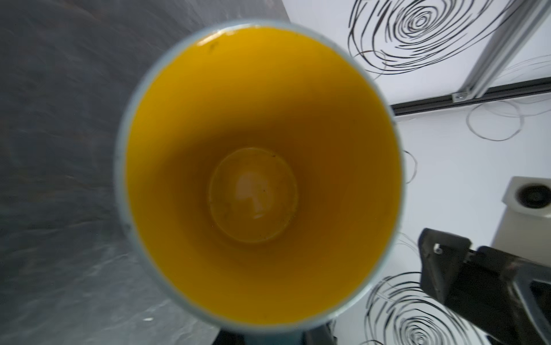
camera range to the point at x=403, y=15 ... 400 mm
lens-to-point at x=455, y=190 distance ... 578 mm
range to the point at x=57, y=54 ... 89 mm
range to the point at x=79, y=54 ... 96 mm
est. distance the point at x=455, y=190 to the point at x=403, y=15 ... 481 mm
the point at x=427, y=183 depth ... 610 mm
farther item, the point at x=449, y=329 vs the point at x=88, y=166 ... The point at x=449, y=329
